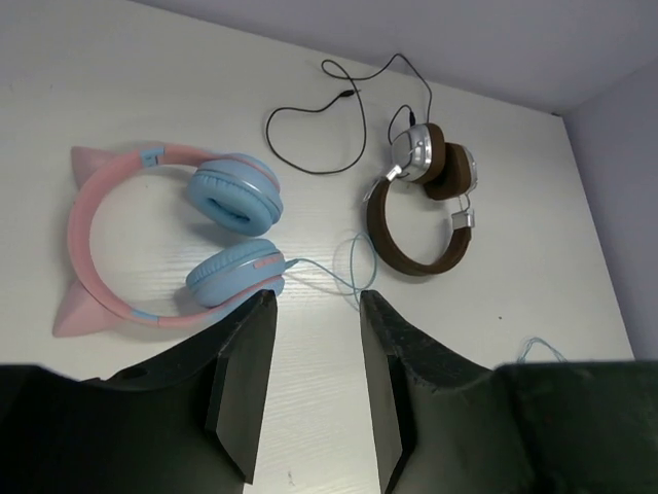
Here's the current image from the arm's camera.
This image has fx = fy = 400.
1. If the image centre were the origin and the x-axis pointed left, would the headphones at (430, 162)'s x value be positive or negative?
negative
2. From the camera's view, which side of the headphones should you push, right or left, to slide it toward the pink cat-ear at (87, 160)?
right
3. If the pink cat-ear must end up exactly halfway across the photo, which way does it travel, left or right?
right
